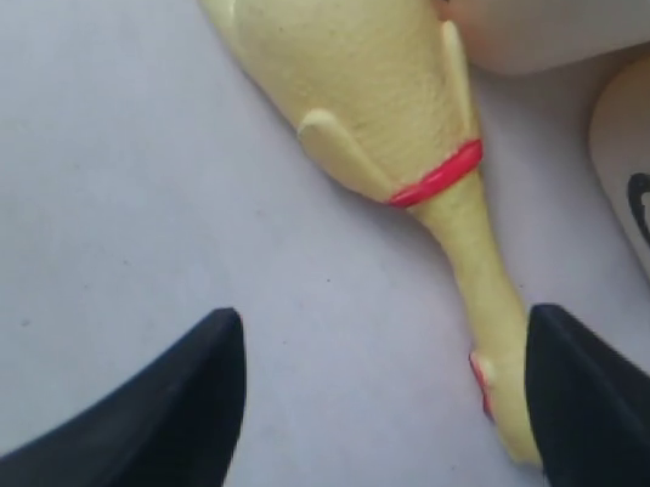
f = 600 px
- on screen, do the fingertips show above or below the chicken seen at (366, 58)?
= below
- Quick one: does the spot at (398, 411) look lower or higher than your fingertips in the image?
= lower
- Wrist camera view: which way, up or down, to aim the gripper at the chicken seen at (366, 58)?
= up
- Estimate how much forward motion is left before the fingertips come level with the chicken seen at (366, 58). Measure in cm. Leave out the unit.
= 12.5
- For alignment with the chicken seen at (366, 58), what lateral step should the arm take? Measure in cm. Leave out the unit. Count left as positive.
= 0.6
